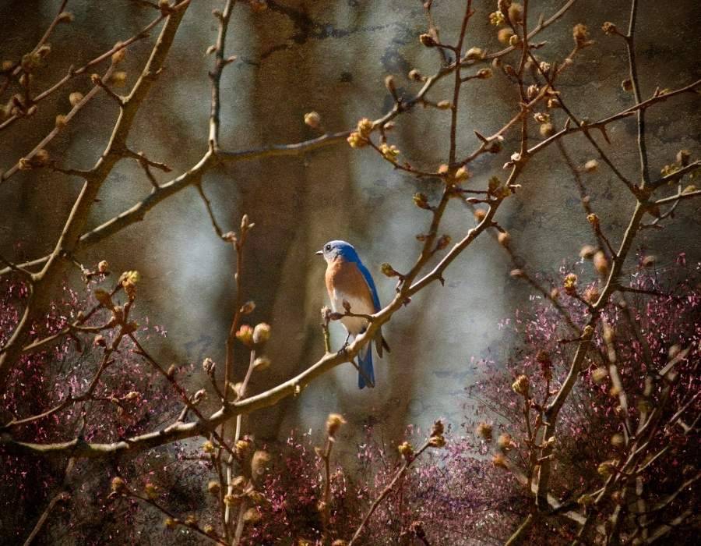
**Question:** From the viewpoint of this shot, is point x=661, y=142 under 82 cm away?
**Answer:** No

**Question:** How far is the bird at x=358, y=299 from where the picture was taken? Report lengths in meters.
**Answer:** 1.163

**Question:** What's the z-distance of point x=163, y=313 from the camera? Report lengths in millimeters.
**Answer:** 1241

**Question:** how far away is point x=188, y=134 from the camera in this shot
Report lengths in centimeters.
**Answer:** 128.7

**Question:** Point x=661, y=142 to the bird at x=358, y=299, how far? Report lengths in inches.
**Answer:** 14.8

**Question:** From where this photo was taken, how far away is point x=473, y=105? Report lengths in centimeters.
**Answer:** 125.0

